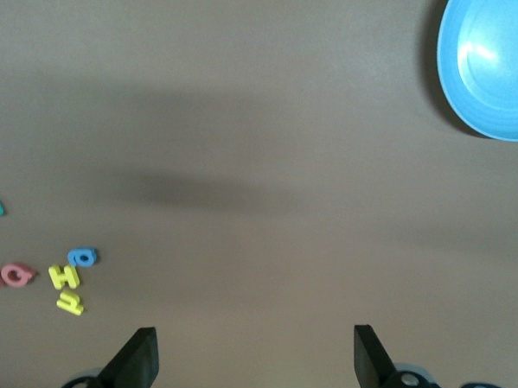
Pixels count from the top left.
Question: What vertical correction in the tool frame aligns the tool tip with the blue plate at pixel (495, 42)?
Answer: Roughly 20.4 centimetres up.

Question: Along the gripper's forward direction, how far do the fingertips have left to the blue plate?
Answer: About 18.6 centimetres.

Question: The blue plate, left of the hand or right of it?
Answer: Looks like right.

